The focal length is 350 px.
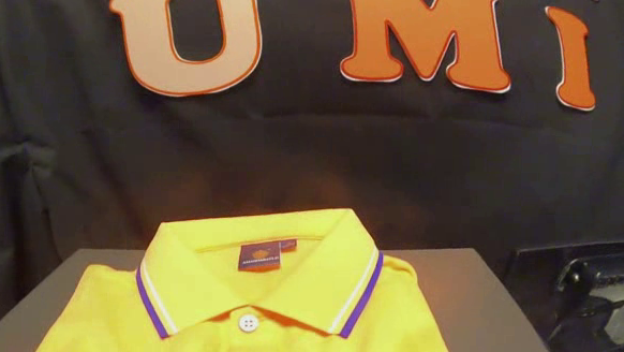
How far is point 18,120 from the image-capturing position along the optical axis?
61.0 cm

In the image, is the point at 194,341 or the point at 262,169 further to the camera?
the point at 262,169

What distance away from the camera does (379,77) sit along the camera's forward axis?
0.66 m

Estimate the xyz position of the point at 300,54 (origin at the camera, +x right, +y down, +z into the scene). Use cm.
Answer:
(-1.1, -27.5, 65.4)

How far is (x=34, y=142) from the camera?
2.102ft

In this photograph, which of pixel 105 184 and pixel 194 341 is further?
pixel 105 184

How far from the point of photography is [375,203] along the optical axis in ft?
2.40

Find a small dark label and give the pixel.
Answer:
(260, 255)

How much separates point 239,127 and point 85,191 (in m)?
0.42

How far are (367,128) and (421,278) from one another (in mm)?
467

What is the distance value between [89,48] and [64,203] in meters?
0.43

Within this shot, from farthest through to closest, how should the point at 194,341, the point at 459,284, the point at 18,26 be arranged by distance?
1. the point at 18,26
2. the point at 459,284
3. the point at 194,341

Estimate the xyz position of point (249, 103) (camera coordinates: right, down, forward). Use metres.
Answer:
(-0.117, -0.168, 0.681)

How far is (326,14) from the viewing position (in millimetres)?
632

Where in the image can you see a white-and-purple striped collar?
(199, 301)

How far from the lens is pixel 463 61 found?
2.119 ft

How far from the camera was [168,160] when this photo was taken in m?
0.72

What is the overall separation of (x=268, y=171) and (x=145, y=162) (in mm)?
277

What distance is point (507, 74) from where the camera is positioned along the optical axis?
0.65 metres
